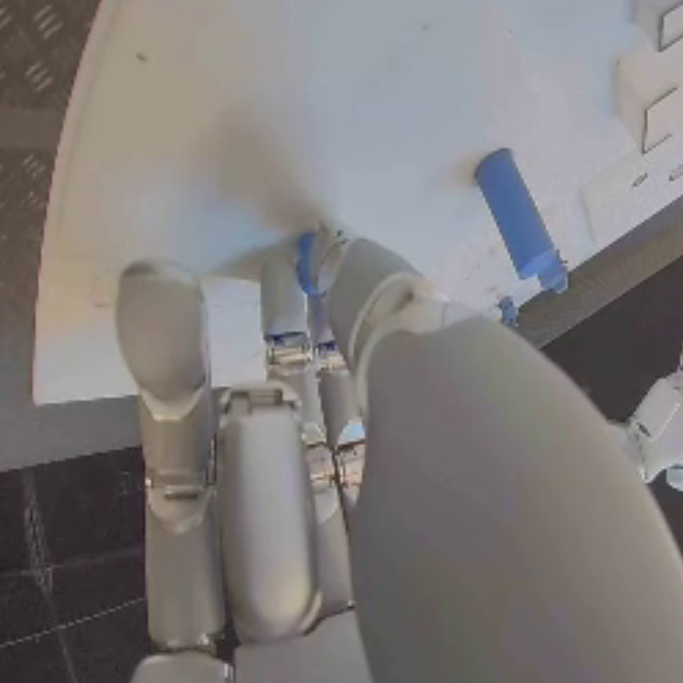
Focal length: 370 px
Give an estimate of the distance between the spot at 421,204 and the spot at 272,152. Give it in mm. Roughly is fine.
75mm.

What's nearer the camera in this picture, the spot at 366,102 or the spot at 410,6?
The spot at 410,6.

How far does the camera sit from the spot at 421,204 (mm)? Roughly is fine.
159mm.

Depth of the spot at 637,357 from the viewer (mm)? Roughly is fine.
615mm.

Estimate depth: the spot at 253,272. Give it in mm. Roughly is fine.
158mm.

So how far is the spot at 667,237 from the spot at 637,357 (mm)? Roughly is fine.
342mm.

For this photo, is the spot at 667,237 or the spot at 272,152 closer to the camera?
The spot at 272,152.

